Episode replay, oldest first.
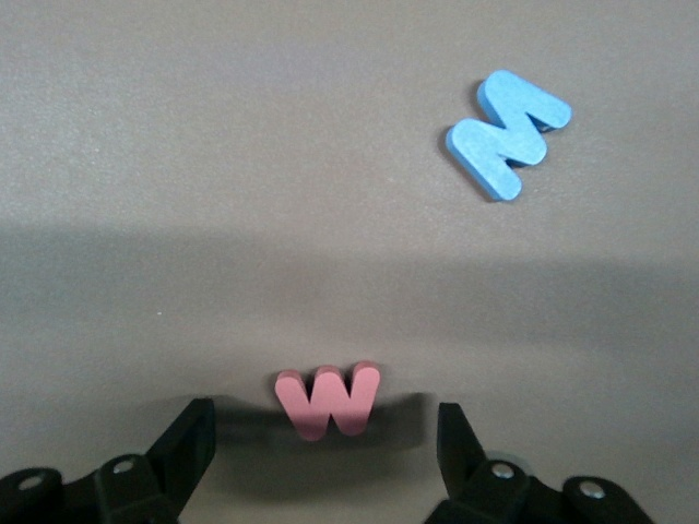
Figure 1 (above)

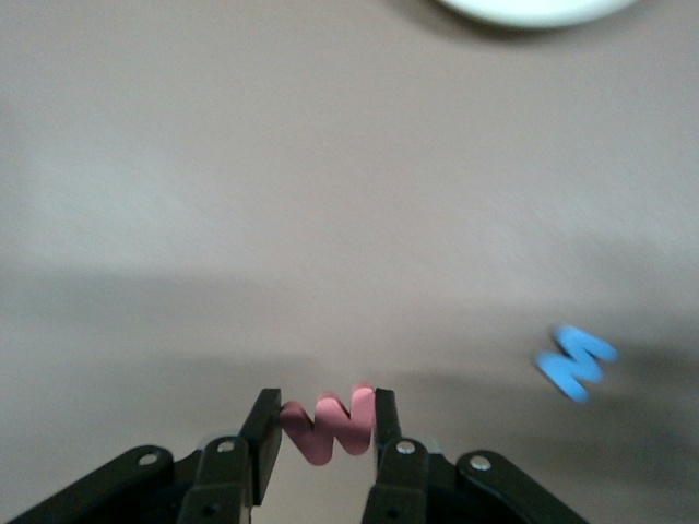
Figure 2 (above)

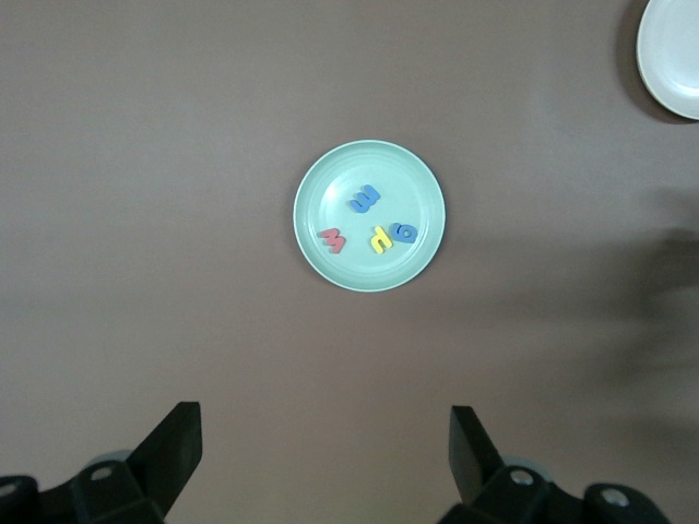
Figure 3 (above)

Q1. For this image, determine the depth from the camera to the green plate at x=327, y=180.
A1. Somewhere near 56.7 cm.

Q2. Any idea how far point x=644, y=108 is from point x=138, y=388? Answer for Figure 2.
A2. Around 35.1 cm.

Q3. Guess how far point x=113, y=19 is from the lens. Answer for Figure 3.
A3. Roughly 54.6 cm from the viewpoint.

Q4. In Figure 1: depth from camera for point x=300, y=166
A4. Maybe 14.4 cm.

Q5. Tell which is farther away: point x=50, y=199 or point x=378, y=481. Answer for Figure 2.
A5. Point x=50, y=199 is farther.

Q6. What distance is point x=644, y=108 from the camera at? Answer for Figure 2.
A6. 25.2 cm, roughly.

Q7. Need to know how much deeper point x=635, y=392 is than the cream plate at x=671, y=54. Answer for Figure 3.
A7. Approximately 9.2 cm.

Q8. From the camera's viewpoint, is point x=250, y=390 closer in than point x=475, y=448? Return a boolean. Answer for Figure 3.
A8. False

